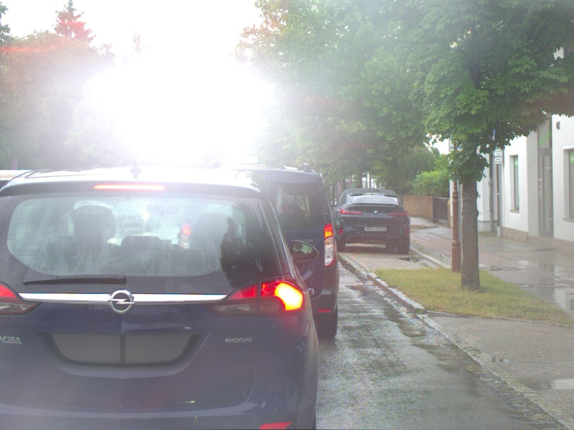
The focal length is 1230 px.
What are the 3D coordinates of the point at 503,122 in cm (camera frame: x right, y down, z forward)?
(291, -124, 1653)

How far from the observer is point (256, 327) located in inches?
212

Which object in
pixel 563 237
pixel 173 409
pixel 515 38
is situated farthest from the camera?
pixel 563 237

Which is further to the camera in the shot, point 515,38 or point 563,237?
point 563,237

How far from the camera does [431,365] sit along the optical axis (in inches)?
442

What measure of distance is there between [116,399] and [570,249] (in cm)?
2471

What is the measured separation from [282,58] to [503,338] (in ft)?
102

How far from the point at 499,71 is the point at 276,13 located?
29.5m

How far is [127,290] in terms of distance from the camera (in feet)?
17.5

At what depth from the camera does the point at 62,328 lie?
5338 millimetres

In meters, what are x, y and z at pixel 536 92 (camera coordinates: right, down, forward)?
(3.27, -1.60, 16.14)

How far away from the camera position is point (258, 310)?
5472 mm

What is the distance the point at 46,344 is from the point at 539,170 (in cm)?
2890

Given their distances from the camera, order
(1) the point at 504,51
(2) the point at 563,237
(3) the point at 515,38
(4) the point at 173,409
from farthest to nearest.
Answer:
(2) the point at 563,237
(3) the point at 515,38
(1) the point at 504,51
(4) the point at 173,409

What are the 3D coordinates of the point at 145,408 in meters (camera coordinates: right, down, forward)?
(-0.61, 0.83, 5.30)

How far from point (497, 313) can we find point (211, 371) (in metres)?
10.2

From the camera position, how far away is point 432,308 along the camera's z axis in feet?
50.5

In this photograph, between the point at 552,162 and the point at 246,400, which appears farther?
the point at 552,162

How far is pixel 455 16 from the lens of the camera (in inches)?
631

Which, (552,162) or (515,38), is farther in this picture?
(552,162)

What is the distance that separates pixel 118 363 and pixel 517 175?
32306mm

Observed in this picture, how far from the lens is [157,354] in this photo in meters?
5.42

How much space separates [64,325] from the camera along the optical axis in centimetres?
537
